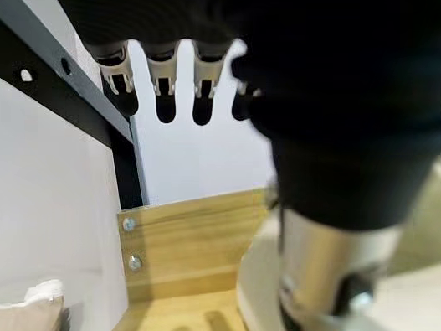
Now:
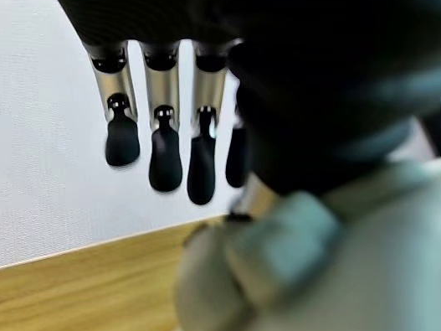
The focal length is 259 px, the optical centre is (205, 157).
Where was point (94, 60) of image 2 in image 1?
on the gripper
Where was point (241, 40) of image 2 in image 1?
on the gripper
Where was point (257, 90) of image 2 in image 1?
on the gripper
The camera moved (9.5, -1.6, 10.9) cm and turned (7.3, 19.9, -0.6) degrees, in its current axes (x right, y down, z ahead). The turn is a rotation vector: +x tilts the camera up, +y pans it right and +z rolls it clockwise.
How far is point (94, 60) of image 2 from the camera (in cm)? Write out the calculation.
Same point in image 1: it moves with the camera, so can't triangulate
Depth by eye ~ 11.3 cm
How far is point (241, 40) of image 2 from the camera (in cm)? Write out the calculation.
Same point in image 1: it moves with the camera, so can't triangulate
Depth by eye ~ 5.1 cm
